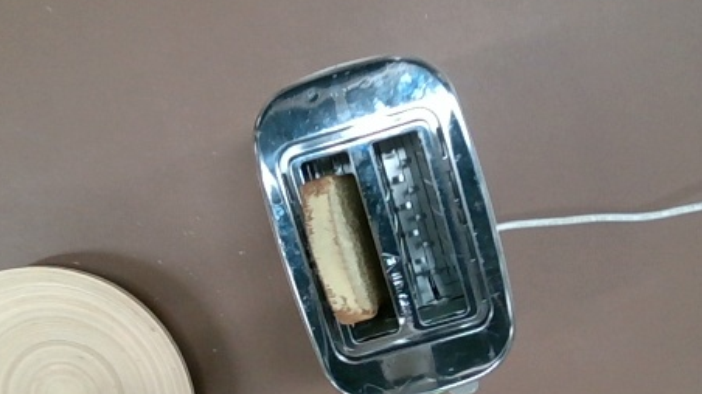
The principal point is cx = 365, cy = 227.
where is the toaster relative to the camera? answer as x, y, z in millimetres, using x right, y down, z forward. (79, 27, 439)
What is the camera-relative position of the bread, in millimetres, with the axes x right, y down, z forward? (-17, 14, 395)
